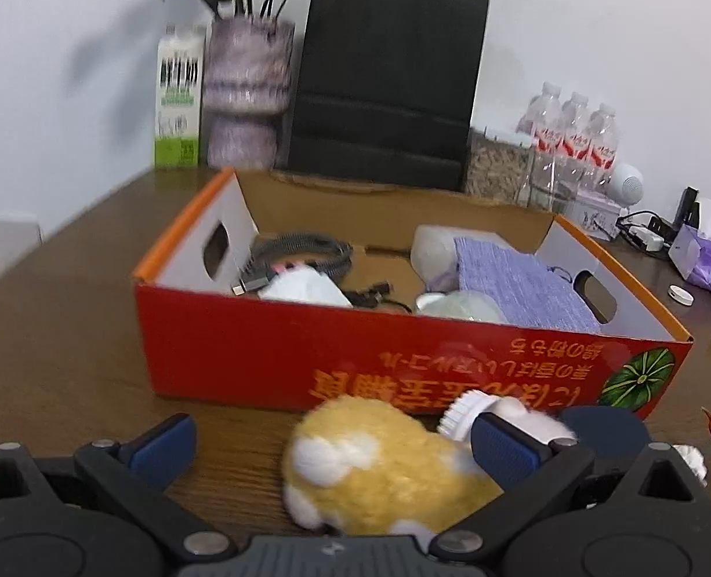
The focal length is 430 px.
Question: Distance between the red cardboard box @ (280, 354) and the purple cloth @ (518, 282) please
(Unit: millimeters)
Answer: It's about 212 mm.

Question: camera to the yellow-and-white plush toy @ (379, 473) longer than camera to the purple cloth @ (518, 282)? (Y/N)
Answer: N

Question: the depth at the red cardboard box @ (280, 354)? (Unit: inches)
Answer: Estimated at 7.8 in.

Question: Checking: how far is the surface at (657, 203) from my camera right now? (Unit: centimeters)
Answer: It's roughly 75.3 cm from the lens.

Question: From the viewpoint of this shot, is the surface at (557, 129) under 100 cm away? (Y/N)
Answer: Y

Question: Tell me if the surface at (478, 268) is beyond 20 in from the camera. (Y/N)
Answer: N

